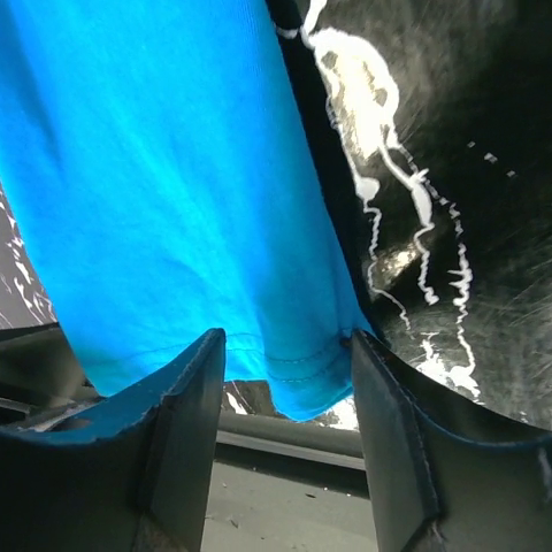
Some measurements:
depth of the cloth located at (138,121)
Report lengths in centimetres. Digits only.
13.2
Please report the left/right offset of the cloth from the gripper. Report lengths in centimetres.
4.3 left
